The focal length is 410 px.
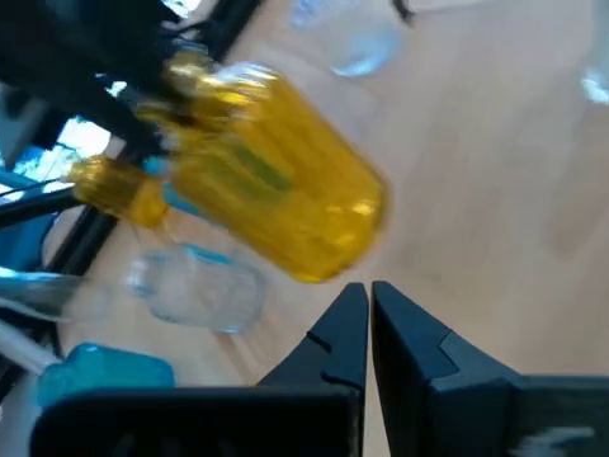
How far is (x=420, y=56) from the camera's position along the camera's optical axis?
26.8cm

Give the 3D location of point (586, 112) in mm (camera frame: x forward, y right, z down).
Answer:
(191, 137, -56)

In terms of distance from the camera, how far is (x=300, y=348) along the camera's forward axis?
2.72 inches

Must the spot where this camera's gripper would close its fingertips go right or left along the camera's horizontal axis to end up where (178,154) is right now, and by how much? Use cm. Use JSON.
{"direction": "left", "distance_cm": 6.0}

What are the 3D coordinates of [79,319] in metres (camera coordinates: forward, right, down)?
(0.540, -0.287, 0.116)

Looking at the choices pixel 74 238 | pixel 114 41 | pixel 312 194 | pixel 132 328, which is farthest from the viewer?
pixel 74 238

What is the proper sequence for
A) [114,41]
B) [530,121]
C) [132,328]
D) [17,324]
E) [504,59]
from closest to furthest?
[114,41] → [530,121] → [504,59] → [132,328] → [17,324]

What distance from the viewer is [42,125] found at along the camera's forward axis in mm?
794

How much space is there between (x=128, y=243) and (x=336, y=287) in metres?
0.368

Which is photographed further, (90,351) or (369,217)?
(90,351)

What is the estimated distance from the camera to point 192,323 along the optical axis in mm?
323

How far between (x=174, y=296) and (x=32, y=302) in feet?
0.955

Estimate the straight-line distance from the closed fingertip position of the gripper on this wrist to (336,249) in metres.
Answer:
0.057

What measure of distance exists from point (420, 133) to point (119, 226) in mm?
455

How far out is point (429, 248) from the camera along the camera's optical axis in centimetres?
22.2

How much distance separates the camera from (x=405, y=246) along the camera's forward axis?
0.760ft

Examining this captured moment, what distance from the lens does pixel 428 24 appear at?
273mm

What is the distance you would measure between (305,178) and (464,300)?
0.107 metres

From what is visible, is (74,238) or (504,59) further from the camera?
(74,238)

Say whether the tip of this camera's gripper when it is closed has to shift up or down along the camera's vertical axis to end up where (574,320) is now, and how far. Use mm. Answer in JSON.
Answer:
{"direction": "down", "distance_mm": 21}

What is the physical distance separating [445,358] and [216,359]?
0.332 m

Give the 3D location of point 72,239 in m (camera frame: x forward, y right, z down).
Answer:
(0.603, -0.329, 0.015)

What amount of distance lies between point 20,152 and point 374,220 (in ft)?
2.783

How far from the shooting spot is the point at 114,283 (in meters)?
0.525

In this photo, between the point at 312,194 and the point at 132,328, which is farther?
the point at 132,328

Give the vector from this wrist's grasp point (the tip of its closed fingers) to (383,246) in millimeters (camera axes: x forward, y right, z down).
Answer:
(133, 30, -8)

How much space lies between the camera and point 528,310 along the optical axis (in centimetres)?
18.1
